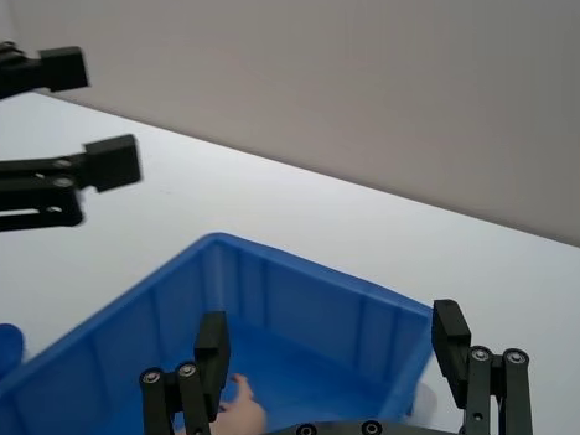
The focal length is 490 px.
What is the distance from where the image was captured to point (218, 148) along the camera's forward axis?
65.4cm

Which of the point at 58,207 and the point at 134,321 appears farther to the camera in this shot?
the point at 134,321

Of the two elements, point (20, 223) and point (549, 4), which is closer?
point (20, 223)

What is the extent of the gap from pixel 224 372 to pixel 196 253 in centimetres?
19.5

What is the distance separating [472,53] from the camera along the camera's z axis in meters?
0.457

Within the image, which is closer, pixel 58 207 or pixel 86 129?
pixel 58 207

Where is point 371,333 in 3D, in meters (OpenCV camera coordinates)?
(0.053, 0.076, 0.319)

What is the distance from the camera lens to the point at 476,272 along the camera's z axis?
1.449ft

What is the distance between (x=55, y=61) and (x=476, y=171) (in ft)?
1.368

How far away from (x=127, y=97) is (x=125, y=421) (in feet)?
1.770

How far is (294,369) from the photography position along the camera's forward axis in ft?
1.127

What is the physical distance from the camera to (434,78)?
0.486 metres

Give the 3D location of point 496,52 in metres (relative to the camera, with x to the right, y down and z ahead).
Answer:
(0.196, -0.157, 0.445)

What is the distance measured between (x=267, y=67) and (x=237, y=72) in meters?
0.046

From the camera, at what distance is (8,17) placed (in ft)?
2.547

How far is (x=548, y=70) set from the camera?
428 mm

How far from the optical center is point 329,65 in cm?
53.9

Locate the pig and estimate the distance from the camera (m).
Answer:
(233,410), 0.281 m
